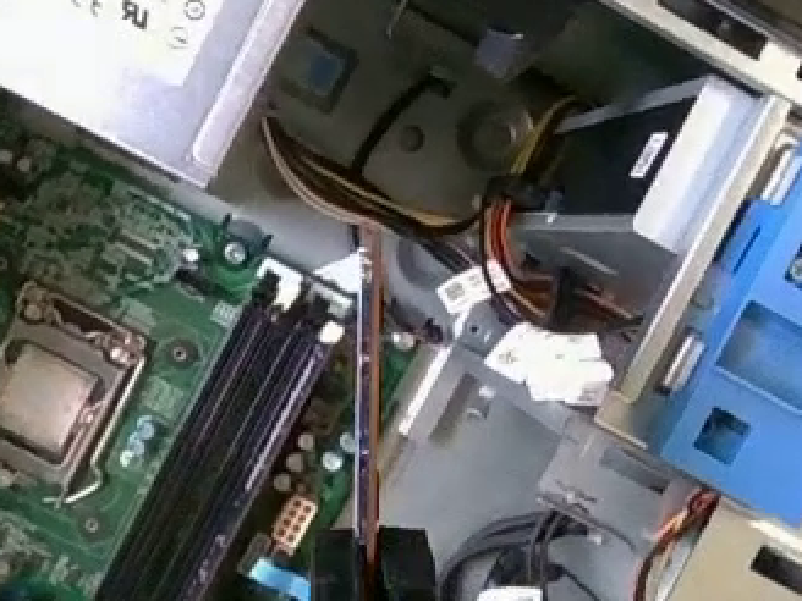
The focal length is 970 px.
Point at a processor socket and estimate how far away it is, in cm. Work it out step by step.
Position in the image: (64, 367)
Edges: (20, 469), (89, 310)
Apparent span = √((89 − 20)² + (469 − 310)²) = 173 px
Actual span ≈ 6.6 cm
Distance = focal length × actual span / apparent span = 970 × 6.6 / 173 = 37.0 cm
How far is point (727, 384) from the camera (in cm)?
22.0
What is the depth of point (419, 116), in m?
0.374
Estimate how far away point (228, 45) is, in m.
0.220
